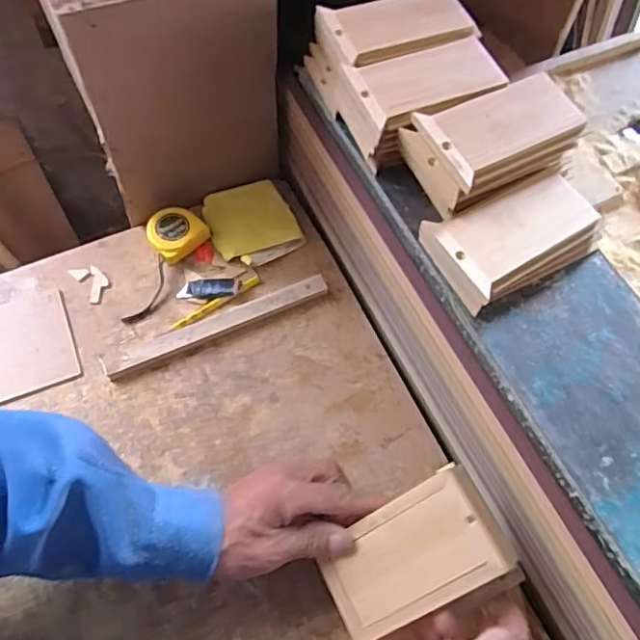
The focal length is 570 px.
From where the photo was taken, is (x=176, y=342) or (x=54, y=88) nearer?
(x=176, y=342)

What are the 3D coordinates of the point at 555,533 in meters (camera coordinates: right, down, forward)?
(0.187, 0.169, 0.455)

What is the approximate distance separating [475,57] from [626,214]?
29.0 cm

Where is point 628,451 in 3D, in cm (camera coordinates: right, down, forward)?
(20.2, 8.6, 37.5)

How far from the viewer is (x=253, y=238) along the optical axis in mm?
632

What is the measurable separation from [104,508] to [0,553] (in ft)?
0.21

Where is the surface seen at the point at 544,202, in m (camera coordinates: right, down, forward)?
(0.167, -0.087, 0.429)

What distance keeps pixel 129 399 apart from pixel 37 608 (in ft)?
0.60

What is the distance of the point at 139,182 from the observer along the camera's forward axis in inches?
23.52

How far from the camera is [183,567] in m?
0.40

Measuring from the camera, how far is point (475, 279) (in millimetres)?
402

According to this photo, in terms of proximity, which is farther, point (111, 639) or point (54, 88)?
point (54, 88)

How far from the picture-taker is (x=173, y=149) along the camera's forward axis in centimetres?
58.7

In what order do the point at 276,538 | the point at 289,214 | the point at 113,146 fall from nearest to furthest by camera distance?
the point at 276,538 < the point at 113,146 < the point at 289,214

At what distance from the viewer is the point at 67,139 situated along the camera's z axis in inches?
51.17

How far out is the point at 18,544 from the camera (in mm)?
358

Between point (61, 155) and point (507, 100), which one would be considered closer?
point (507, 100)

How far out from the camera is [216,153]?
1.999ft

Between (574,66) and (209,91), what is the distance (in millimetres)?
491

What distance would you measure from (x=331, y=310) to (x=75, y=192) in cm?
106.8

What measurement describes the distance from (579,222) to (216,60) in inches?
13.50

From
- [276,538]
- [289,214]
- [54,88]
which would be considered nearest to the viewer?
[276,538]

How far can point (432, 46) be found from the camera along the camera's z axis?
46.8cm
